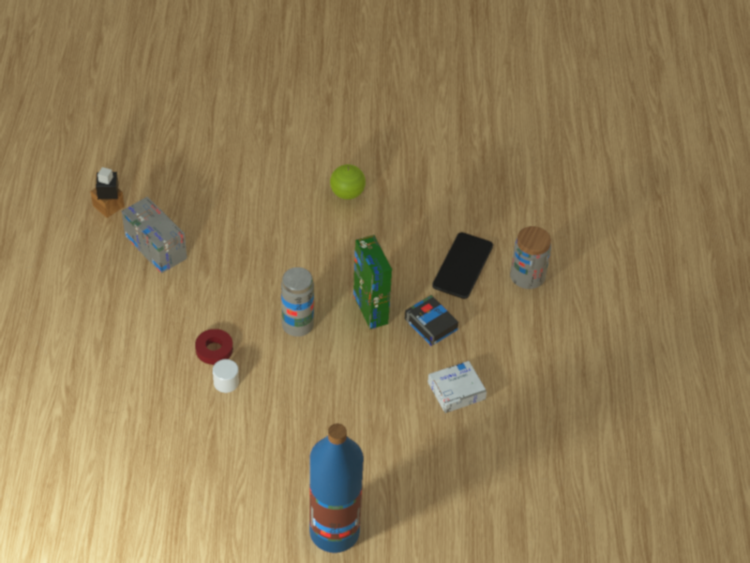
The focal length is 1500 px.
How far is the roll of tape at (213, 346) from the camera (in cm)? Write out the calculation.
Real size ≈ 7.1 cm
Edge pixels: (195, 346), (232, 346)
Size in pixels = 232 − 195 = 37 px
Distance = focal length × real size ÷ size in pixels = 1500 × 7.1 ÷ 37 = 287.8 cm
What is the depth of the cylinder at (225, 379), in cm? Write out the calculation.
Real size ≈ 5.9 cm
Edge pixels: (225, 359), (225, 391)
Size in pixels = 391 − 359 = 32 px
Distance = focal length × real size ÷ size in pixels = 1500 × 5.9 ÷ 32 = 276.6 cm
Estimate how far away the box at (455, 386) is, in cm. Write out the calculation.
Real size ≈ 9.0 cm
Edge pixels: (435, 394), (479, 379)
Size in pixels = √((479 − 435)² + (394 − 379)²) = 46 px
Distance = focal length × real size ÷ size in pixels = 1500 × 9.0 ÷ 46 = 293.5 cm
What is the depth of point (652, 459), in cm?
273.9
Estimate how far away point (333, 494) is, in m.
2.44
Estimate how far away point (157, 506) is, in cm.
264.1
